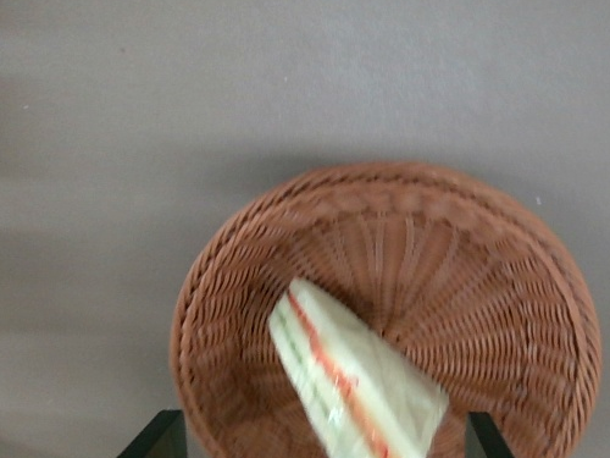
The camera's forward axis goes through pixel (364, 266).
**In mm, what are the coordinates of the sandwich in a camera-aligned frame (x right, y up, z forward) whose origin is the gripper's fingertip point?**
(7, -24, 120)

